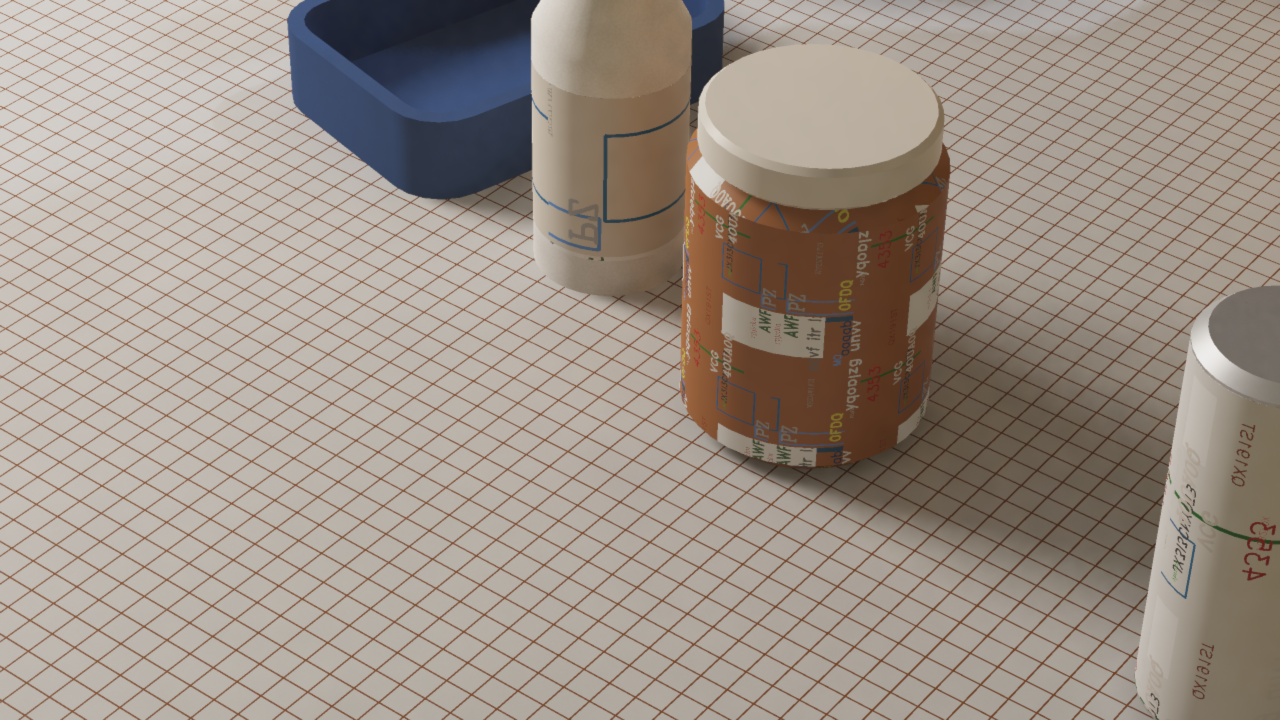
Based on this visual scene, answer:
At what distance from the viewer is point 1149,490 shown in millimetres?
911

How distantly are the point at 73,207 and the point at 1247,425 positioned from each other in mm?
470

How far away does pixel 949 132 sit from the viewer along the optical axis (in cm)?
107.8

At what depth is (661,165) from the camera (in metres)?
0.965

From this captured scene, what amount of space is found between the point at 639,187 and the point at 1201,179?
0.228 m

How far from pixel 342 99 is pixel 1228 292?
13.04 inches

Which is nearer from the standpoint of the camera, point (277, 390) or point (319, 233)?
point (277, 390)

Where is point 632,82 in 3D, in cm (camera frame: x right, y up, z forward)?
(-0.2, 9.2, 93.9)

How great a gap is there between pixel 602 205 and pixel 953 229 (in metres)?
0.140

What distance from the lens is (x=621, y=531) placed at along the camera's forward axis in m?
0.891

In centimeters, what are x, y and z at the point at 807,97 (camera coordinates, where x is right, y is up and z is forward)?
(5.2, 8.1, 87.7)

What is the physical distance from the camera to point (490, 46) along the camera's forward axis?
44.02 inches

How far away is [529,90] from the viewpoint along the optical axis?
1.035 meters

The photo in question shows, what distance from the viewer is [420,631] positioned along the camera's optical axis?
2.798ft

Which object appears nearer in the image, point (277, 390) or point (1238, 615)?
point (1238, 615)

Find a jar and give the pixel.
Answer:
(812, 254)

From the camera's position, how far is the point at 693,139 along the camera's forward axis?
891mm

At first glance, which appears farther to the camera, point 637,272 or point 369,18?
point 369,18
